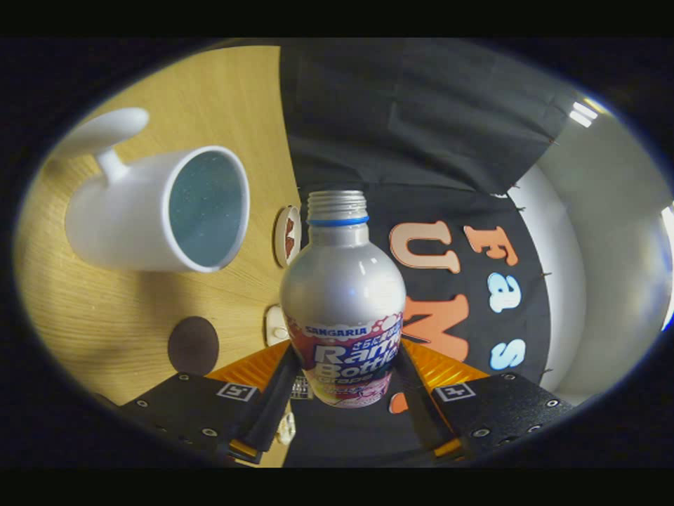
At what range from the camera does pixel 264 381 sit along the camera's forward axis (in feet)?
0.288

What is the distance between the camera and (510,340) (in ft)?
2.133

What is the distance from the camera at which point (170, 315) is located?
0.558ft

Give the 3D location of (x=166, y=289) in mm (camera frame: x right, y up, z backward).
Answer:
(-160, -36, -170)

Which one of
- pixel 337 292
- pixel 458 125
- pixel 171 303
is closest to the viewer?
pixel 337 292

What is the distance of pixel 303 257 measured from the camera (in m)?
0.106

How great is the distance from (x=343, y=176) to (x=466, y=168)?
518 mm

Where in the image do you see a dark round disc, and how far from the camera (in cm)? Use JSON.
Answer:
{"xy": [192, 344], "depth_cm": 18.7}

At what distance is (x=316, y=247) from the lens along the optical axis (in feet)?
0.343

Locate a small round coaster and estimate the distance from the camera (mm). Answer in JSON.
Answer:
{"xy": [287, 235], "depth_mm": 564}

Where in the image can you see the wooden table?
[97,323]

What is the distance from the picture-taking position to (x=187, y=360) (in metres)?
0.171

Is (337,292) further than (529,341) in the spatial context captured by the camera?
No

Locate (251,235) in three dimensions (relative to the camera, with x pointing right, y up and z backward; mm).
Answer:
(-152, 36, -389)

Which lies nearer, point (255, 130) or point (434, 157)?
point (255, 130)

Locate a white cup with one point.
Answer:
(157, 210)

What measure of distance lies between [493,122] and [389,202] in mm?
597

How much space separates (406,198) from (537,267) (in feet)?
2.423

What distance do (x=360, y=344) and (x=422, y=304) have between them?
745 mm

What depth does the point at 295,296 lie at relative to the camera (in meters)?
0.099

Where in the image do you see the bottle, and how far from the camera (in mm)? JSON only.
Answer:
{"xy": [342, 303], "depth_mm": 92}

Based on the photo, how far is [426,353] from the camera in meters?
0.113
